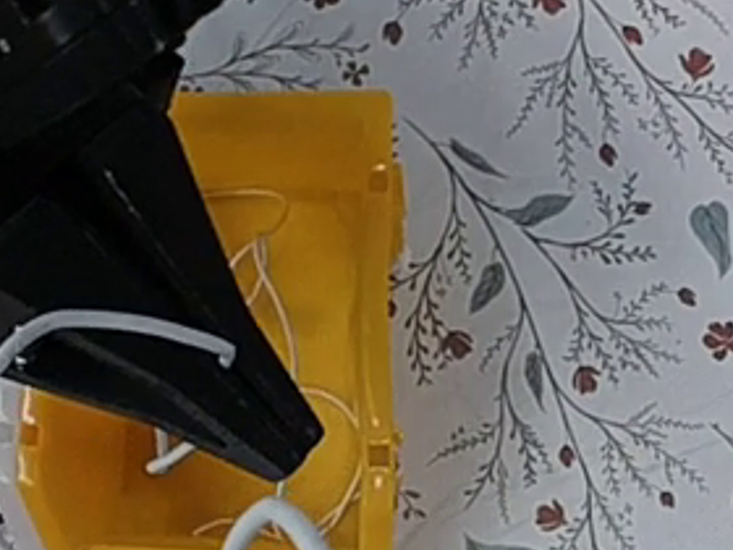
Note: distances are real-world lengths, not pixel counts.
**Question:** Next, the distance between point [48, 72] and point [147, 430].
**Answer:** 25.8cm or so.

**Question:** How far away from the viewer does point [48, 72] sit?
**Answer:** Somewhere near 9.6cm.

**Question:** Which is the more distant of point [268, 276] and point [393, 430]?
**Answer:** Point [268, 276] is the more distant one.

**Question:** need distance point [464, 383] to point [393, 430]
**Answer:** About 8.3cm, straight-line.

**Question:** What's the distance to point [318, 200] from the camera position?
**Answer:** It's 37.0cm away.

